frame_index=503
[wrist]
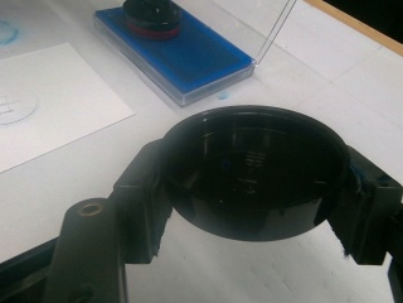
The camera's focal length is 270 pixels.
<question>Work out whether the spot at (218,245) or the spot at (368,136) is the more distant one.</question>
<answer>the spot at (368,136)</answer>
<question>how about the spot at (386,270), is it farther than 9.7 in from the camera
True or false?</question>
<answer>false</answer>
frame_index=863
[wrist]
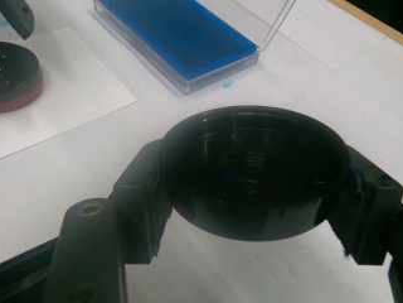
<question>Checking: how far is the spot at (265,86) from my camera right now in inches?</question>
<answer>9 in</answer>
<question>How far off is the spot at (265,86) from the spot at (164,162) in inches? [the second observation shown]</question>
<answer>7 in</answer>
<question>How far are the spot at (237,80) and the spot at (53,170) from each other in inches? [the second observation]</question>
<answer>6 in</answer>
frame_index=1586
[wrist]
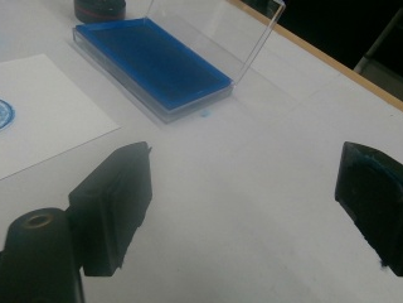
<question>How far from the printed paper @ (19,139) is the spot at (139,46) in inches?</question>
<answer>5 in</answer>
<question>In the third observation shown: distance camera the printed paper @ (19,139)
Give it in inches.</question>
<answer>7 in</answer>
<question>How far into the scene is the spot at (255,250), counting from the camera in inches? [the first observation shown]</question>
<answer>6 in</answer>
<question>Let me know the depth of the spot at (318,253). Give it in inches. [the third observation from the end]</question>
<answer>6 in</answer>
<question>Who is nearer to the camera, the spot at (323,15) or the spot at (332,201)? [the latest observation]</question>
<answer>the spot at (332,201)</answer>
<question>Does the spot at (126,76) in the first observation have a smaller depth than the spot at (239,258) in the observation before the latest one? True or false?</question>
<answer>false</answer>
